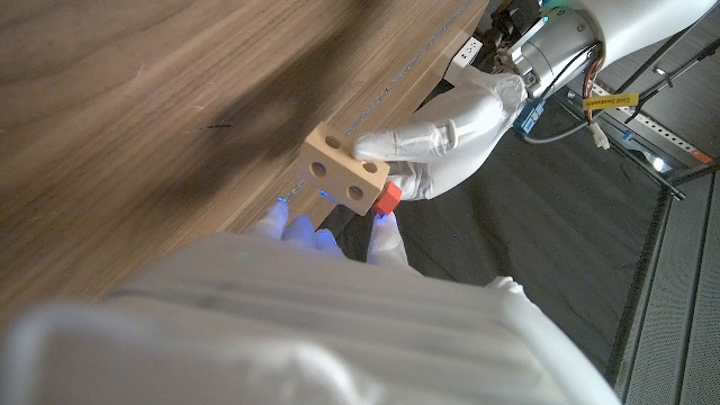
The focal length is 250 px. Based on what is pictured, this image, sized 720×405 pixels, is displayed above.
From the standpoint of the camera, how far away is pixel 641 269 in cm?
75.7

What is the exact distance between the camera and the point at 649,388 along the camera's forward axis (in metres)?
1.239

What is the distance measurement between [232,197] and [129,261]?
99mm

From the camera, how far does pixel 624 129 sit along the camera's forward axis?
5.599ft

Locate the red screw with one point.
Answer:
(387, 199)

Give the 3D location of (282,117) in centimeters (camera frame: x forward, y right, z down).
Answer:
(26.5, -8.6, -9.2)

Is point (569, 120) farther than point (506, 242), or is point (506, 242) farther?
point (569, 120)

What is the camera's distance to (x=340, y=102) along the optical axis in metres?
0.352

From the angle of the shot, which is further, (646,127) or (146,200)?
(646,127)

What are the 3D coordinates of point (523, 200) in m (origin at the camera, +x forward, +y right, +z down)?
(0.781, 0.499, -0.030)

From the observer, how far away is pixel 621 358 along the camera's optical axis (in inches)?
26.27

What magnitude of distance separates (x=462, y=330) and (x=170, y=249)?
0.278 m

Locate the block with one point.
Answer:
[342, 169]

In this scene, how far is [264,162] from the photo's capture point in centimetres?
28.7

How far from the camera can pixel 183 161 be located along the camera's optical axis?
0.646 ft

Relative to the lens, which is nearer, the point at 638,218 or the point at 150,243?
the point at 150,243

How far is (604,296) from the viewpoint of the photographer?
716mm

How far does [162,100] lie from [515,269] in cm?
81.3

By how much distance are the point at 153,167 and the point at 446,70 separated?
88.1 centimetres
